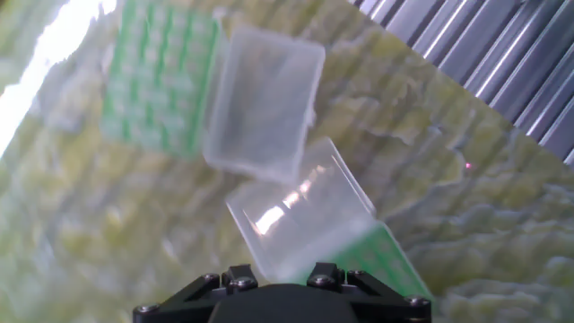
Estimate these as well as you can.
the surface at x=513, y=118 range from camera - 50 cm.
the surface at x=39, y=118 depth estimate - 50 cm.
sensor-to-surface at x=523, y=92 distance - 50 cm.
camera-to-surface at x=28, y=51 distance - 49 cm.
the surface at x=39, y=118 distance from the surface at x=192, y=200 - 21 cm.
